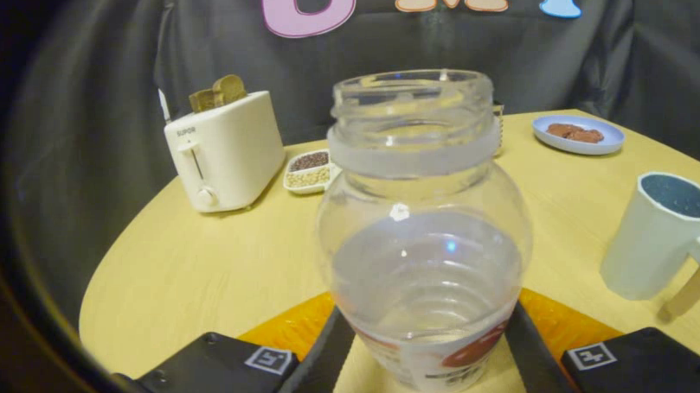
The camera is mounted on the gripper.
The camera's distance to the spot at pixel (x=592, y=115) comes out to 560 millimetres.
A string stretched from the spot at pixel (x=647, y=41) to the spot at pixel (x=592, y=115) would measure 380 millimetres.
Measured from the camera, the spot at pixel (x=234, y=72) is 598 millimetres away.
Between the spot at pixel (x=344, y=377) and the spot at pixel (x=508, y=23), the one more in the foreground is the spot at pixel (x=344, y=377).
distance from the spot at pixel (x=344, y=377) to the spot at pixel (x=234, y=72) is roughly 708 millimetres
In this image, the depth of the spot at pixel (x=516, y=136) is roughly 511 millimetres.
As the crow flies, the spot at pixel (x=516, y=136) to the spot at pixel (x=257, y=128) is 502 millimetres.
